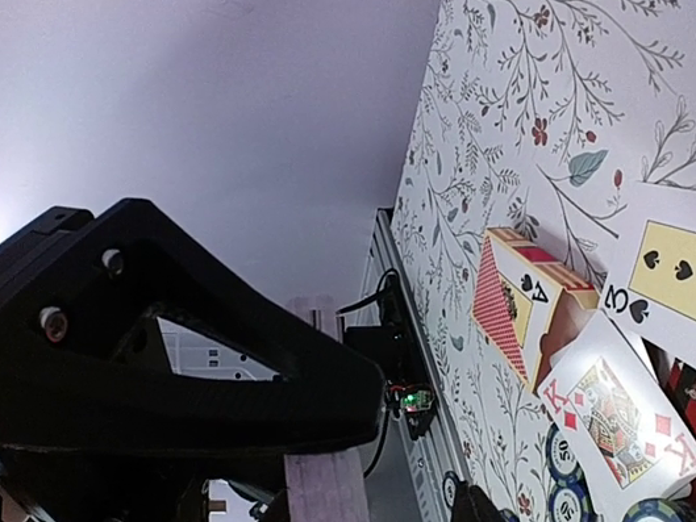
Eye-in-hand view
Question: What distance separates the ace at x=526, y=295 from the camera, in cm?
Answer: Estimated at 22.5 centimetres.

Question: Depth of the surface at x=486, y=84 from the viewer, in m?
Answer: I'd say 0.313 metres.

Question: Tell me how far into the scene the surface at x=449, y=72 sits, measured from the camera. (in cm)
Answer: Its depth is about 38.1 centimetres.

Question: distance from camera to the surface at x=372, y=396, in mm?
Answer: The depth is 77 millimetres.

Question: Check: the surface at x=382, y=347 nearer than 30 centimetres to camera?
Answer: no

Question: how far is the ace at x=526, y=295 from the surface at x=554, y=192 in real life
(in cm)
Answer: Looks like 6.2 centimetres.

